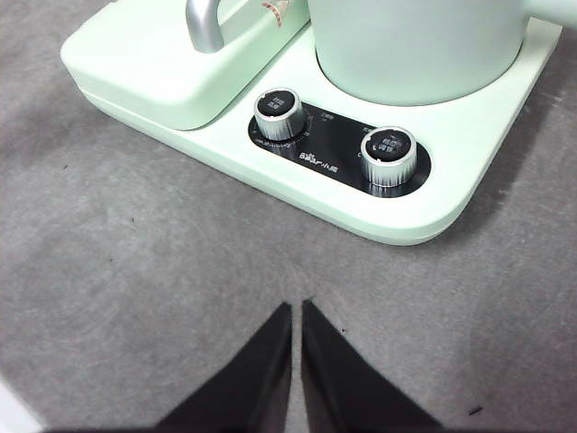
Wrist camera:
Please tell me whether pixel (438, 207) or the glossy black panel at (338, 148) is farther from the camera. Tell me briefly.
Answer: The glossy black panel at (338, 148), by depth.
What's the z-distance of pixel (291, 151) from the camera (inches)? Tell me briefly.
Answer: It's roughly 11.3 in from the lens.
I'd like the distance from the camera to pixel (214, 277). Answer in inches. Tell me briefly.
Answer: 12.2 in or so.
